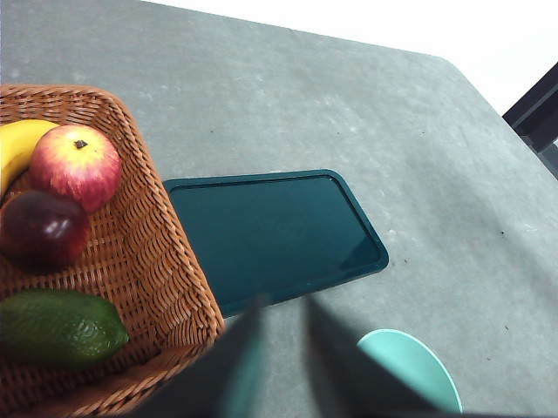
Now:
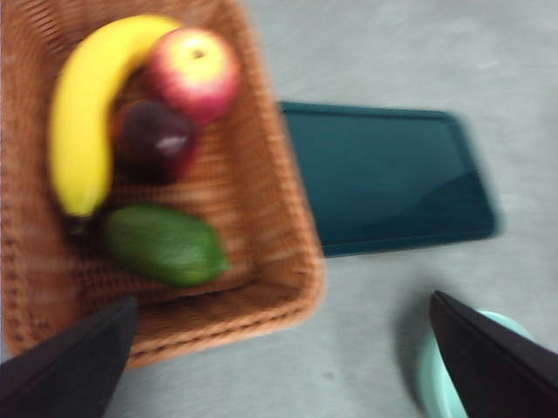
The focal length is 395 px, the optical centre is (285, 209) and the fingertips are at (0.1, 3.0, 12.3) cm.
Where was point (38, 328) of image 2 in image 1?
out of view
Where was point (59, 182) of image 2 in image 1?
out of view
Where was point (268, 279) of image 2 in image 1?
[173, 343]
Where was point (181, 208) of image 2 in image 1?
[77, 293]
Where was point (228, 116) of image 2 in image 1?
[120, 198]
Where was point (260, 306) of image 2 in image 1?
[162, 369]
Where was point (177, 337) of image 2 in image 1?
[72, 415]
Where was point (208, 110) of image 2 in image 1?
[96, 192]
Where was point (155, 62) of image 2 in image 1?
[40, 155]
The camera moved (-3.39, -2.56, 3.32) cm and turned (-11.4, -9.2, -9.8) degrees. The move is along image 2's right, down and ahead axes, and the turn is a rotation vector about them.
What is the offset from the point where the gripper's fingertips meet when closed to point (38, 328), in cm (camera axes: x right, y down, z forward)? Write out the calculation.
In image 1: out of view, so can't triangulate
Estimated depth ≈ 22.1 cm
Right of the camera = (x − centre x) × depth / focal length = (38 − 285) × 22.1 / 395 = -13.8 cm
Down from the camera = (y − centre y) × depth / focal length = (328 − 209) × 22.1 / 395 = 6.7 cm
Offset = (right, down, depth) − fingertips = (-13.8, 6.7, 22.1) − (0.1, 3.0, 12.3) = (-13.9, 3.7, 9.8) cm
Between the fingers? no
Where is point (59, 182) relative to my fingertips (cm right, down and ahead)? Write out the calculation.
In image 1: out of view, so can't triangulate
Estimated depth ≈ 26.2 cm
Right of the camera = (x − centre x) × depth / focal length = (59 − 285) × 26.2 / 395 = -15.0 cm
Down from the camera = (y − centre y) × depth / focal length = (182 − 209) × 26.2 / 395 = -1.8 cm
Offset = (right, down, depth) − fingertips = (-15.0, -1.8, 26.2) − (0.1, 3.0, 12.3) = (-15.1, -4.8, 13.9) cm
Between the fingers? no
